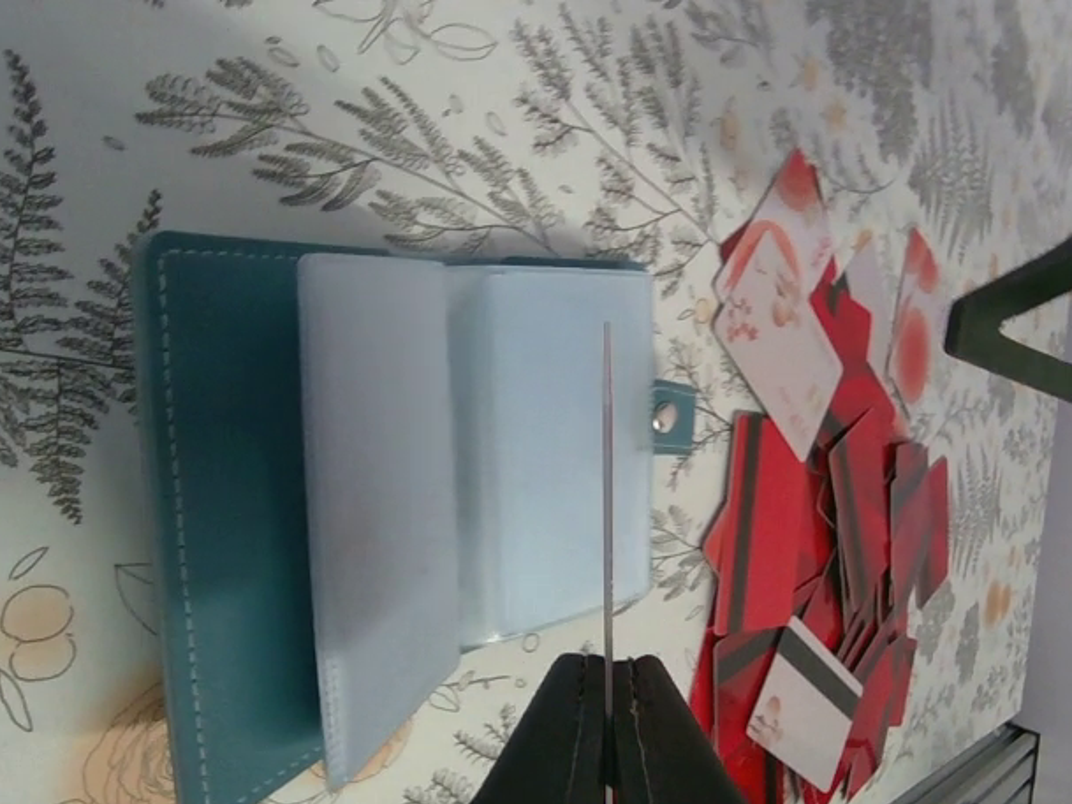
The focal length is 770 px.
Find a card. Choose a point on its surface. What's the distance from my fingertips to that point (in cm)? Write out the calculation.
Where the fingertips would meet: at (611, 695), depth ≈ 9.5 cm
Card: at (808, 695), depth ≈ 34.1 cm
Forward = object depth - fingertip depth = 34.1 - 9.5 = 24.6 cm
Right of the fingertips ≈ 9.3 cm
Down from the fingertips ≈ 8.9 cm
Distance = √(forward² + right² + down²) = √(24.6² + 9.3² + 8.9²) = 27.8 cm
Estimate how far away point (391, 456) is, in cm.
14.6
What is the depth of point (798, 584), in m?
0.339
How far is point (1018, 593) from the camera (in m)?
0.666
